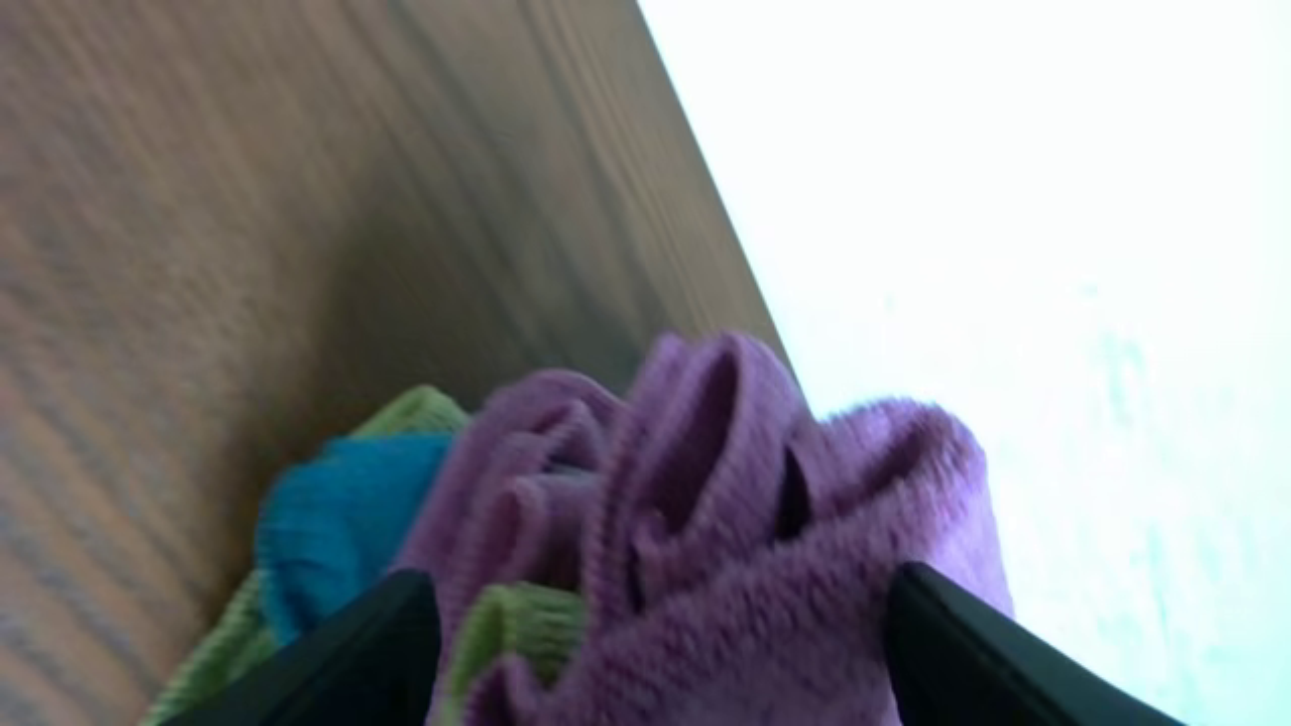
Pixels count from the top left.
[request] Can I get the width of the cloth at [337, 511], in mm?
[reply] 29 mm
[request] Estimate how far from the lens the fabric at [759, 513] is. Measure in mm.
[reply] 95 mm
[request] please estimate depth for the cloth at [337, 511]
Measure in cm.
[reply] 14 cm
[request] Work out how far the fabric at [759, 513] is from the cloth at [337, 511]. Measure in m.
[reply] 0.10 m
